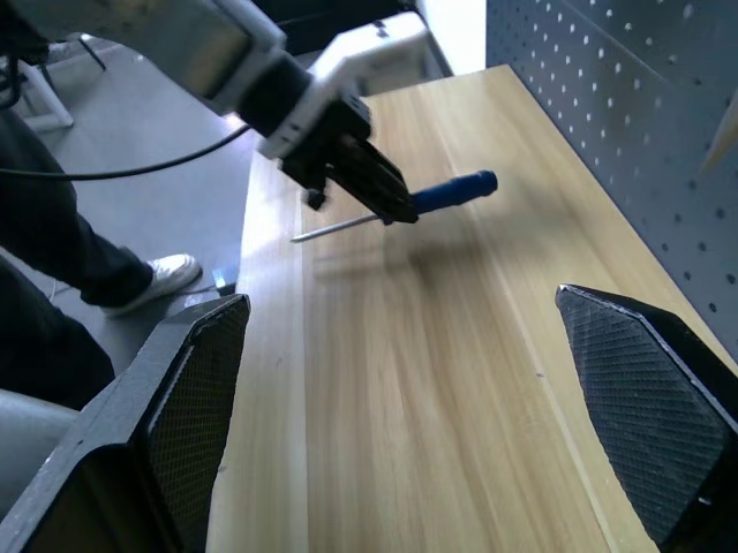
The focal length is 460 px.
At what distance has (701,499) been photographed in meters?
0.062

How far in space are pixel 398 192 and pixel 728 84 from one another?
0.181m

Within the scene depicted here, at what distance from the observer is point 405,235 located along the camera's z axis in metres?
0.348

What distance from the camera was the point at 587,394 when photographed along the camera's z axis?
0.093m

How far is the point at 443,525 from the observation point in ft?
0.702

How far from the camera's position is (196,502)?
0.072m

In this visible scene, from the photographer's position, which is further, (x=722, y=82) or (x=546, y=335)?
(x=546, y=335)

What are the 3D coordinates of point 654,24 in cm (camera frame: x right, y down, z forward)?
(16.5, -14.1, 25.2)

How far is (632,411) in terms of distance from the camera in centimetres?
7.6

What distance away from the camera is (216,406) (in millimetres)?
81

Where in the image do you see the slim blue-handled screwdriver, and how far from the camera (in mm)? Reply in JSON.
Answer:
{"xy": [454, 191], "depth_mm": 325}

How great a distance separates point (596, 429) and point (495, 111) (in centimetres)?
41.0

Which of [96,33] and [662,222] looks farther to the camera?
[662,222]

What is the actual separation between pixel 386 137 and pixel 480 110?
97 millimetres

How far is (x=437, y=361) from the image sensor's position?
272mm

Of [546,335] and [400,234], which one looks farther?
[400,234]

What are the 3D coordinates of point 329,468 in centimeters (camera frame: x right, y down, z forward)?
(-1.7, 10.4, 24.3)

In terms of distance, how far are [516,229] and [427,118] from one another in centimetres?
18.2
